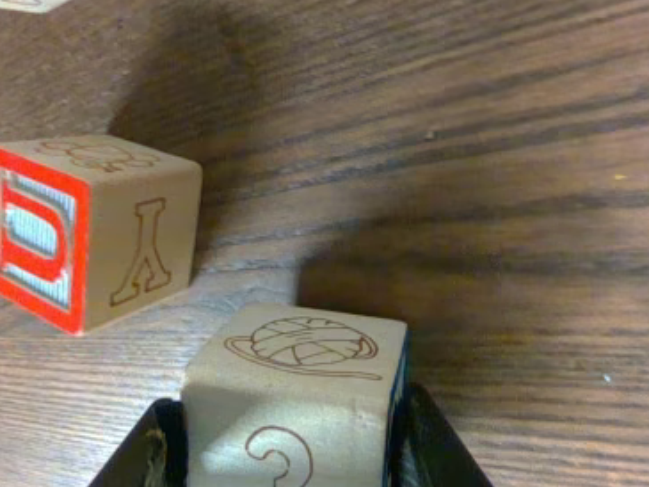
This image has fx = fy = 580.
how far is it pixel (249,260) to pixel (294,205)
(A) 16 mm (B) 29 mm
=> A
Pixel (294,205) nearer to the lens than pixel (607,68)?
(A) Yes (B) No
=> B
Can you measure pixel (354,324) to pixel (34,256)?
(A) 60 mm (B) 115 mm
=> A
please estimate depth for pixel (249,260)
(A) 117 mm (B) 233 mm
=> A
